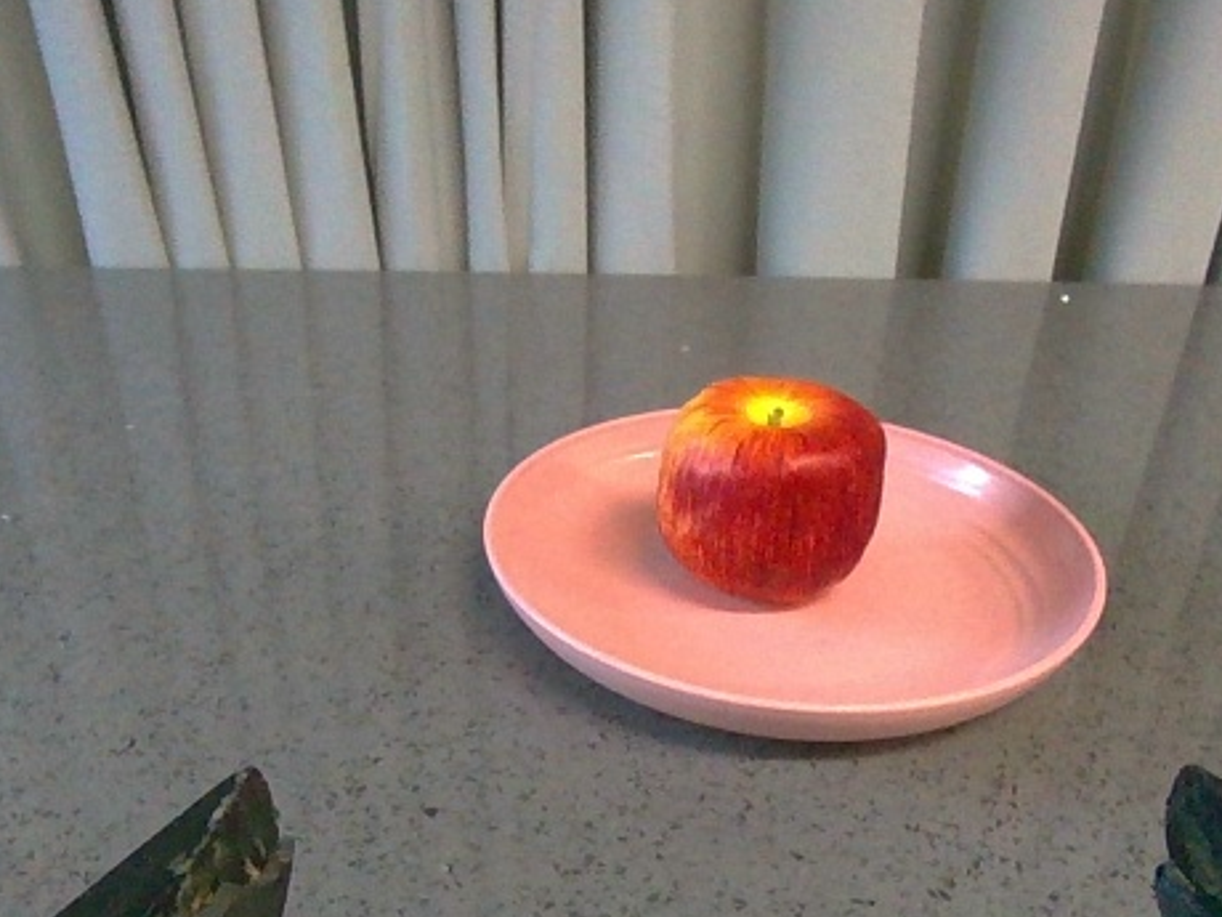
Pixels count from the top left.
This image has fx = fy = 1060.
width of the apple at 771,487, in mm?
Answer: 67 millimetres.
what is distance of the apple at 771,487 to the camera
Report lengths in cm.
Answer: 30.7 centimetres.
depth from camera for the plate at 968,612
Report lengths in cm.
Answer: 34.1 centimetres.
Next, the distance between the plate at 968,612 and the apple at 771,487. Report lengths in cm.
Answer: 8.6 centimetres.
